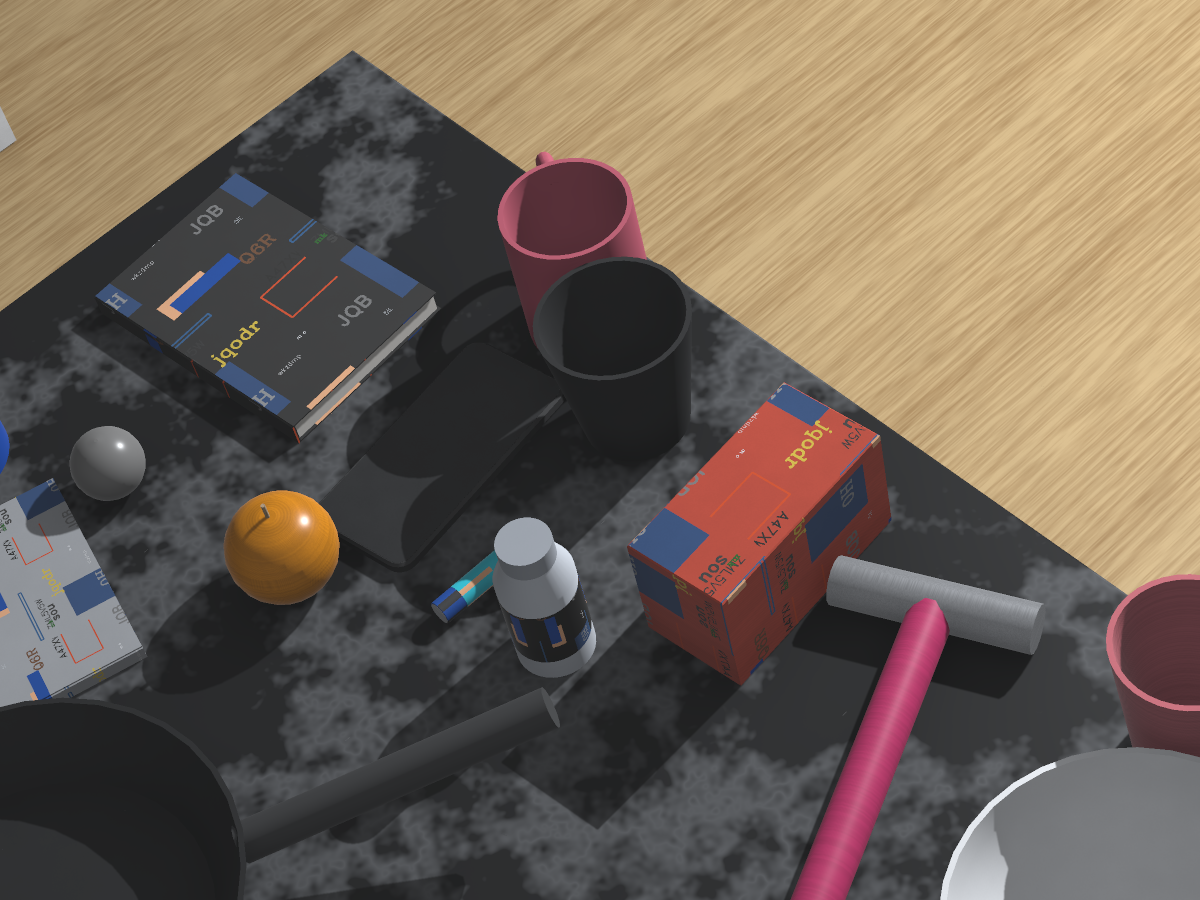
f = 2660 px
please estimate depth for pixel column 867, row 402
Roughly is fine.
260 cm
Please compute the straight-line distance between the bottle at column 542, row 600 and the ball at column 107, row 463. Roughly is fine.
30 cm
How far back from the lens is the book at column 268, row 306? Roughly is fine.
159 cm
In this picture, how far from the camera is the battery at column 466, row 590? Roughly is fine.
144 cm
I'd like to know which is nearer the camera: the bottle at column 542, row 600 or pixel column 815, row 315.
The bottle at column 542, row 600
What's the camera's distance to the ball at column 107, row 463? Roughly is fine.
150 cm
